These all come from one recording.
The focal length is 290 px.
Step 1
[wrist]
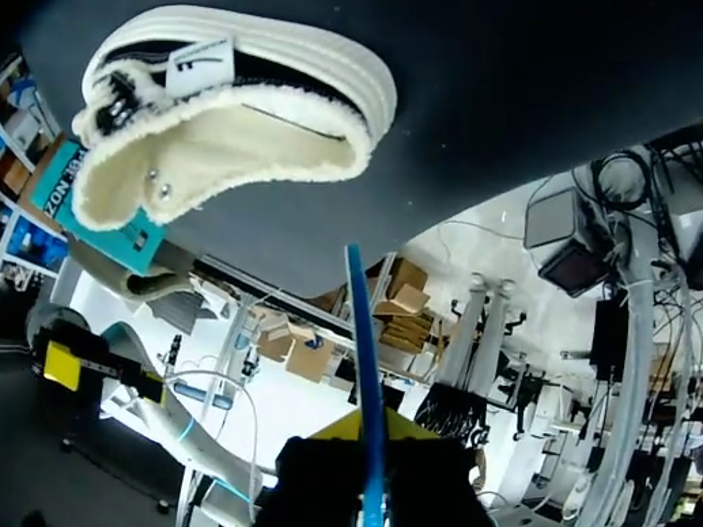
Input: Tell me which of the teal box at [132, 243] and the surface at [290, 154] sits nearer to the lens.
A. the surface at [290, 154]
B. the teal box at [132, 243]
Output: A.
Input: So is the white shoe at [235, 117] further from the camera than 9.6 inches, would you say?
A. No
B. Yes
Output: A.
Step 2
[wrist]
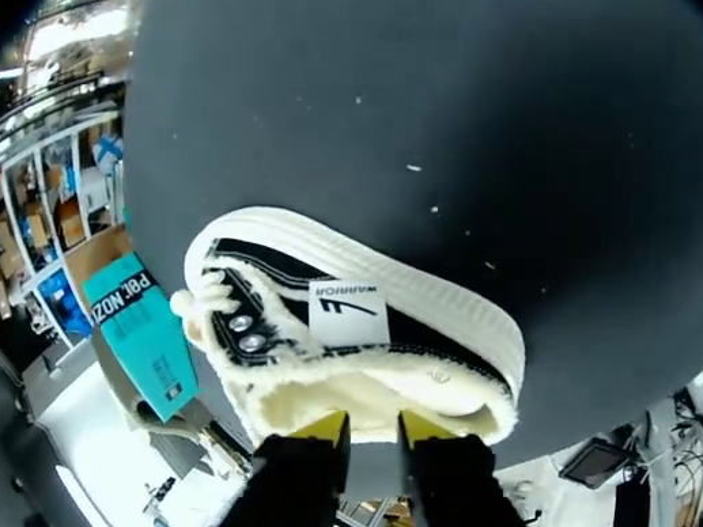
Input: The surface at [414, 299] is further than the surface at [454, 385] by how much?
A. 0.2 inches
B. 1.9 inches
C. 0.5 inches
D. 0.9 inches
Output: D.
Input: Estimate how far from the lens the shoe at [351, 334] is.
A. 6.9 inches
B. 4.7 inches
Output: B.
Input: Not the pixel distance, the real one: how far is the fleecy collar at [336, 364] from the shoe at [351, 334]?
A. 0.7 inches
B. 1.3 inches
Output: A.
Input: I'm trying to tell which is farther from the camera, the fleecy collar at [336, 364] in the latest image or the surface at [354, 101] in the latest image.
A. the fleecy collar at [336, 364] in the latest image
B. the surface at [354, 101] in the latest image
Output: B.
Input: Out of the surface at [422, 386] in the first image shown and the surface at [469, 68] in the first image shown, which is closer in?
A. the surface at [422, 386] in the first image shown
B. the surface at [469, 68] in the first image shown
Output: B.
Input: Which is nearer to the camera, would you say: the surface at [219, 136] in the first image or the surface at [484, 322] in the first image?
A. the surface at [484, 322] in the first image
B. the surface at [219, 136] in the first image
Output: B.
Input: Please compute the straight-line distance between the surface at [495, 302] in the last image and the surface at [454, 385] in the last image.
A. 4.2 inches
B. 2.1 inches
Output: B.
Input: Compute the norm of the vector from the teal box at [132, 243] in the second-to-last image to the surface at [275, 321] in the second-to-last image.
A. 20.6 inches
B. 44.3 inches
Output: B.
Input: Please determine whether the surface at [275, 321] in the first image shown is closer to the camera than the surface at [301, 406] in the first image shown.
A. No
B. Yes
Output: B.
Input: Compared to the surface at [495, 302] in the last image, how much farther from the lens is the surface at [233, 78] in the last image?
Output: 1.2 inches
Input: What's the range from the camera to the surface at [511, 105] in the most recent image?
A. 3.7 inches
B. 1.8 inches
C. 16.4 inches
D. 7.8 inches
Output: A.
